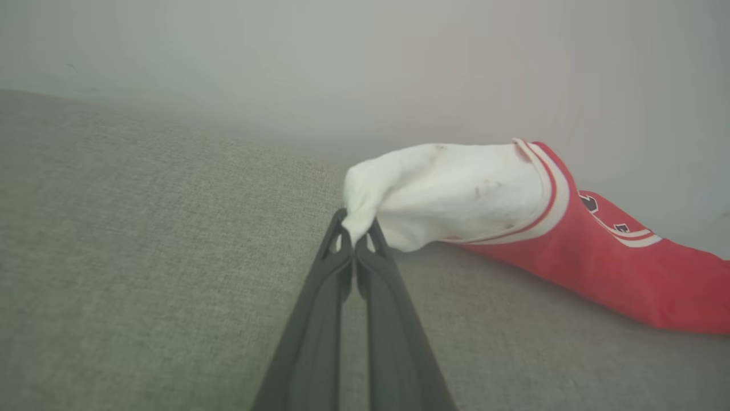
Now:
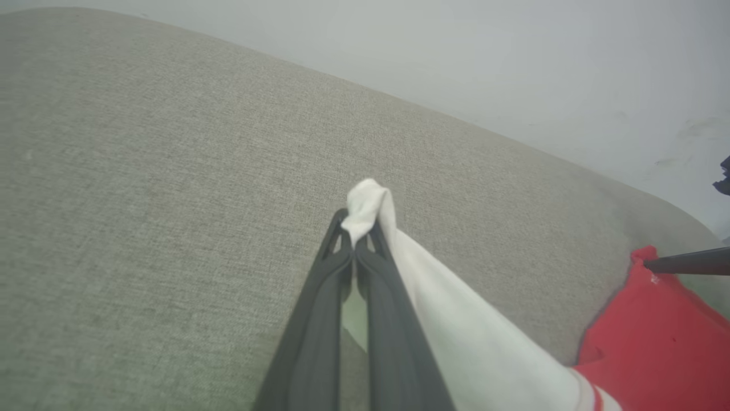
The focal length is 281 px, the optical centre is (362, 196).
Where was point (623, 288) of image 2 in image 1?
out of view
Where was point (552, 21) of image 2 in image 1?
[634, 85]
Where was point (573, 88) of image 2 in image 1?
[646, 161]
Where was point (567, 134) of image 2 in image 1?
[630, 209]
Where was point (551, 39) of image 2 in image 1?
[629, 106]
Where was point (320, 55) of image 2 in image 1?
[323, 123]
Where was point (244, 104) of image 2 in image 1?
[169, 357]
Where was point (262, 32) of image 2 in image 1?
[245, 96]
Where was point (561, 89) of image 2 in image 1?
[631, 162]
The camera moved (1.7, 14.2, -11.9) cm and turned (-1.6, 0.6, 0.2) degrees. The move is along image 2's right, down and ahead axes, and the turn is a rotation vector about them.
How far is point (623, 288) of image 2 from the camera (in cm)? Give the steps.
In image 1: out of view, so can't triangulate
Depth by eye ≈ 22.5 cm
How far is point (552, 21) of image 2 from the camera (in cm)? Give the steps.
In image 1: (634, 85)
Lens distortion: too large to triangulate
Depth by eye ≈ 44.5 cm
